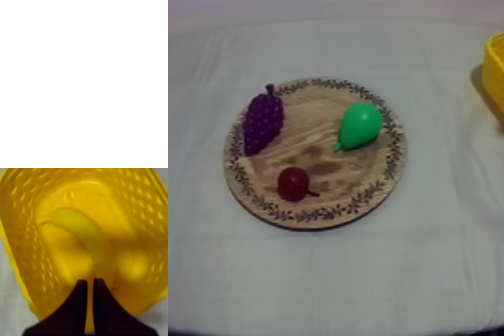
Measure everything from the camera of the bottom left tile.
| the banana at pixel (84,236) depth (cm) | 29.7 |
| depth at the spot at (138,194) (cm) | 24.8 |
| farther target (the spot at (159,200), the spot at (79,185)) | spot at (79,185) |
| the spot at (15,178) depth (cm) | 22.9 |
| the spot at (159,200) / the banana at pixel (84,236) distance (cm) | 12.5 |
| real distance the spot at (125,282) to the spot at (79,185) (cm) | 16.6 |
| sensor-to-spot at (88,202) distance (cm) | 30.6 |
